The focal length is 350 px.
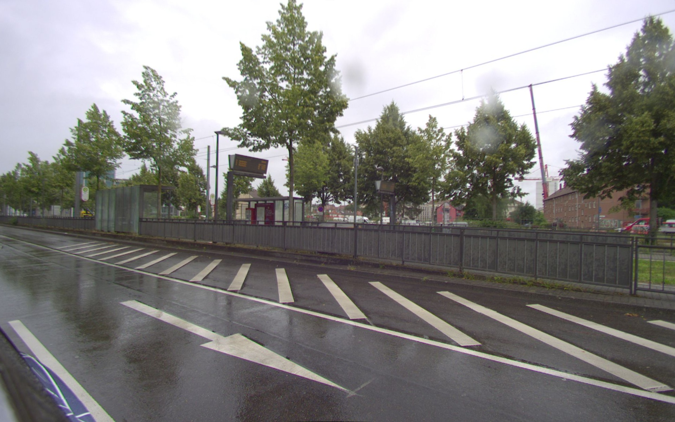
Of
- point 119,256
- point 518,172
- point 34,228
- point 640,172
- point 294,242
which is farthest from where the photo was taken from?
point 34,228

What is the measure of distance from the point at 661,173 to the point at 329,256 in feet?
86.2

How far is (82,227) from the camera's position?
25.2 metres

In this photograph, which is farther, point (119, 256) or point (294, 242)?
point (119, 256)

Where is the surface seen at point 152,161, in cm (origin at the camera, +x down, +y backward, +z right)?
(-254, -1884, -968)

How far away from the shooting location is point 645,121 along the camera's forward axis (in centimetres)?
2003

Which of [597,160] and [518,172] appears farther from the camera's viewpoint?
[518,172]

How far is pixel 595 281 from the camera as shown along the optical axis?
604 centimetres

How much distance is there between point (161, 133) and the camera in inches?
698

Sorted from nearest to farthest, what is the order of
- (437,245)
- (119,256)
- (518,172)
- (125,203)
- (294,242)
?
(437,245) < (294,242) < (119,256) < (125,203) < (518,172)

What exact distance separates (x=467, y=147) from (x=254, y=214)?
19.2 metres

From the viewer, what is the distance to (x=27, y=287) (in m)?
7.48

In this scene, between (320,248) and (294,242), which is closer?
(320,248)

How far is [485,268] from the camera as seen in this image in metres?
7.22

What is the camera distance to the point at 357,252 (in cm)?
930

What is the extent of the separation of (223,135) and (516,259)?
11875mm

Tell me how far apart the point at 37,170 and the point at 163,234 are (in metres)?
31.2

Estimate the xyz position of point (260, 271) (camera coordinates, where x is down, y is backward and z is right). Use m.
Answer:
(2.01, -11.81, -2.41)

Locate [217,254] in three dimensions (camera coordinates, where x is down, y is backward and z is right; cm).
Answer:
(156, -1273, -416)

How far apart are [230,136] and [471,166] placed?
2397cm

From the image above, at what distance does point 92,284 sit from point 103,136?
21126 millimetres

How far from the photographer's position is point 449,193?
31817 mm

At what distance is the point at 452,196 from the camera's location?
3171 cm
